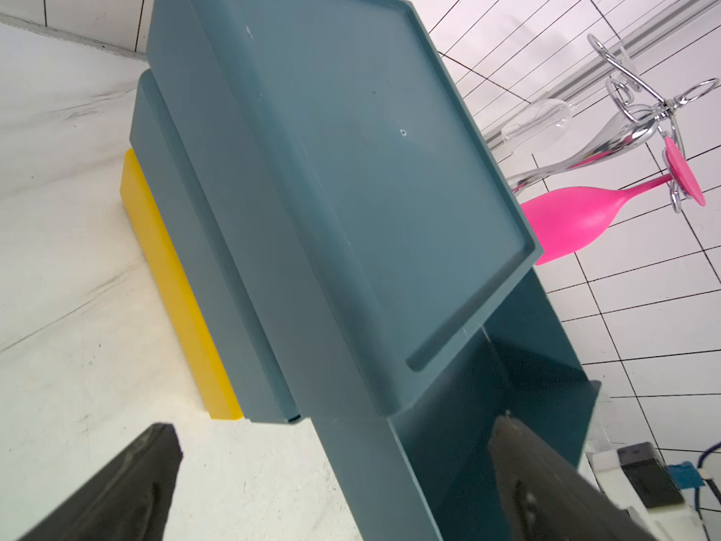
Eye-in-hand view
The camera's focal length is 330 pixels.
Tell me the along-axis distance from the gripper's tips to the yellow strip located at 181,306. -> 0.139 m
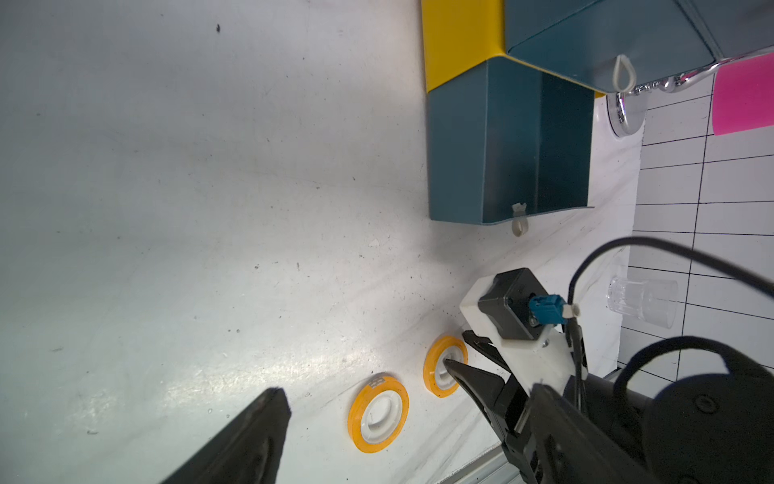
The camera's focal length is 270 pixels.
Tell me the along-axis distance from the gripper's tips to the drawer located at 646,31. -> 0.127 m
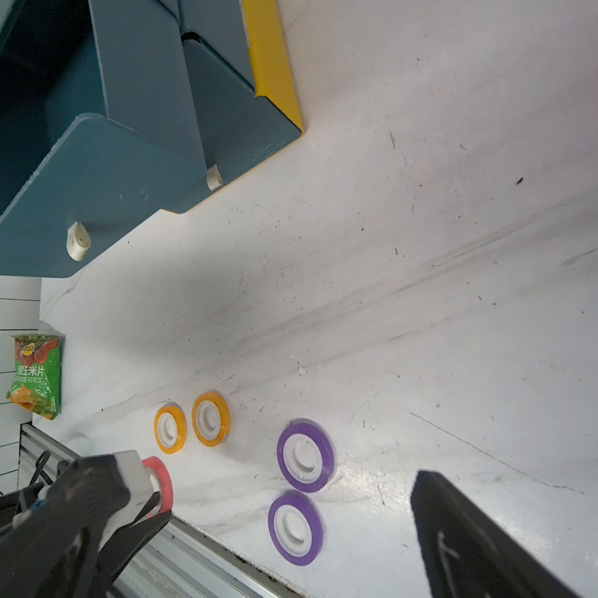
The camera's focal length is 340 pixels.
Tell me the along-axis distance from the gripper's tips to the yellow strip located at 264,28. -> 0.314 m
